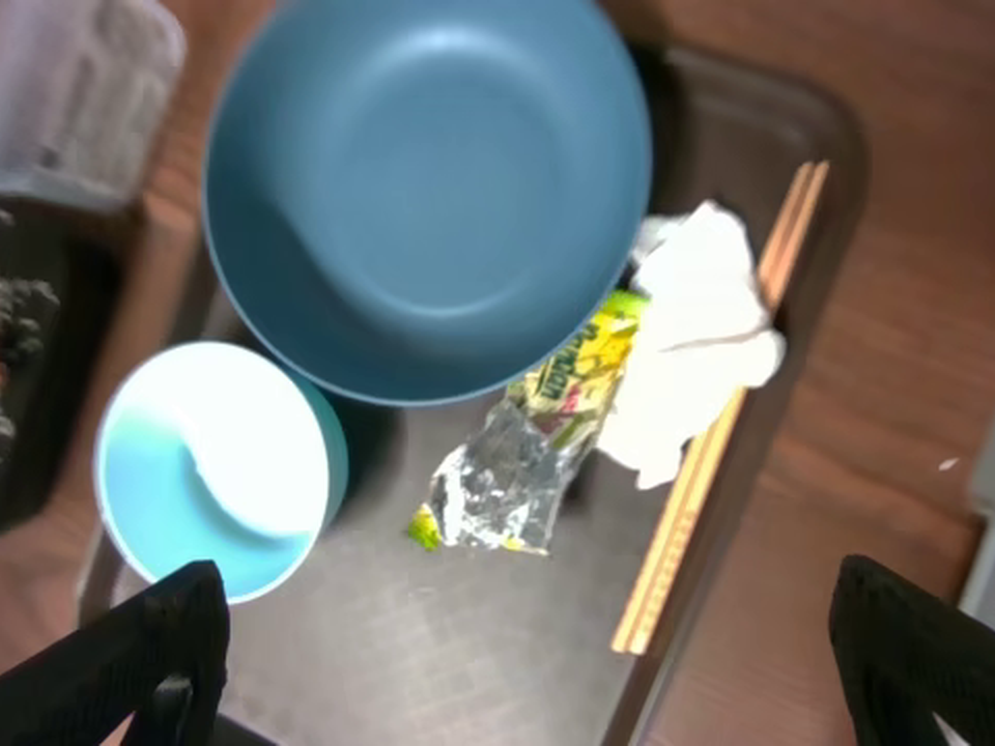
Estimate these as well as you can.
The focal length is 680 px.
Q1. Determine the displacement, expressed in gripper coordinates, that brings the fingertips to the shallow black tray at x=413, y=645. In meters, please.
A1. The TCP reaches the shallow black tray at x=413, y=645 after a tool-frame translation of 0.063 meters to the left, 0.197 meters down and 0.179 meters forward.

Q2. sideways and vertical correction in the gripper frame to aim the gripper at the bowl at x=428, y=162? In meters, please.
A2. In the gripper's own frame, pointing the fingers straight at the bowl at x=428, y=162 calls for a shift of 0.055 meters to the left and 0.026 meters up.

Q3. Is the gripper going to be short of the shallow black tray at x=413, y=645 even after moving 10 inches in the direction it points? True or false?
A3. False.

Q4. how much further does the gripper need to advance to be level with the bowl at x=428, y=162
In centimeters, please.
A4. In the pointing direction, the distance still to close between the jaws and the bowl at x=428, y=162 is 27.4 centimeters.

